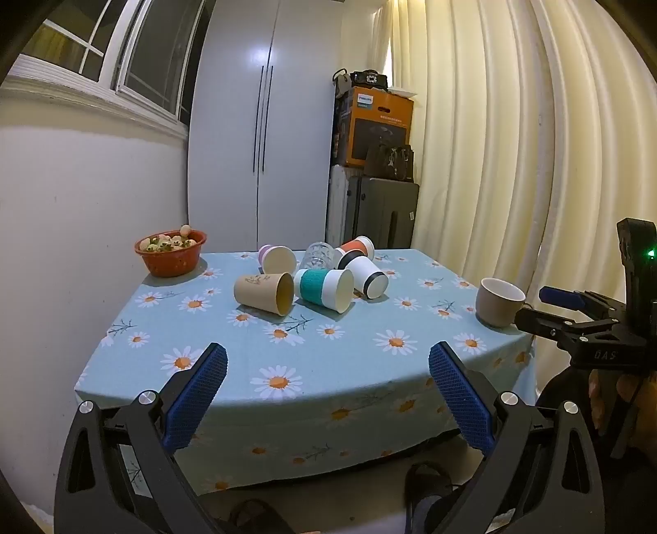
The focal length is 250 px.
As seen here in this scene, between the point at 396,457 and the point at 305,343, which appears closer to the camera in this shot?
the point at 305,343

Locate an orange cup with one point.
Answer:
[357,247]

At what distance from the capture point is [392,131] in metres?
1.425

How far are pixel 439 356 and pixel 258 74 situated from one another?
1919 mm

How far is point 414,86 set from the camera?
4.317 ft

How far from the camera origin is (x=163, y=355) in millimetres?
282

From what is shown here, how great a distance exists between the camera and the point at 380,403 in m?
0.301

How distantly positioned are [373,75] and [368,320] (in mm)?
1592

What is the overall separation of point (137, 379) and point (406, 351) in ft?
1.227

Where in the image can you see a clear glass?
(318, 255)

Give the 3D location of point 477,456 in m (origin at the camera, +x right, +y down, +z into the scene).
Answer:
(0.432, 0.530, 0.504)

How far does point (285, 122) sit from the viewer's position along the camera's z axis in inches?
58.82

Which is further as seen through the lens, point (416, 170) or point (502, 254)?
point (416, 170)

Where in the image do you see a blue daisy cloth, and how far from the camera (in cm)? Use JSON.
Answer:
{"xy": [288, 353], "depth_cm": 32.8}

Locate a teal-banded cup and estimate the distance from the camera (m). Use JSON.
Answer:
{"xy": [325, 290], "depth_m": 0.413}

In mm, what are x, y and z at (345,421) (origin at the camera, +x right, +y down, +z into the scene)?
(22, 195, 298)

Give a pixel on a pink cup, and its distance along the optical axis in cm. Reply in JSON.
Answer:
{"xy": [277, 259], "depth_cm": 51.6}

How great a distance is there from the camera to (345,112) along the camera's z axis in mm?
1417

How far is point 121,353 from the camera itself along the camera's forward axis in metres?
0.260

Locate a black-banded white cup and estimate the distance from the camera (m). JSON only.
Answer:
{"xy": [368, 277], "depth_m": 0.474}

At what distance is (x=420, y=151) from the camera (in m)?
1.389

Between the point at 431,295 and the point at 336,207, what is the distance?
1331mm

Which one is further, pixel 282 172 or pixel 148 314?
pixel 282 172
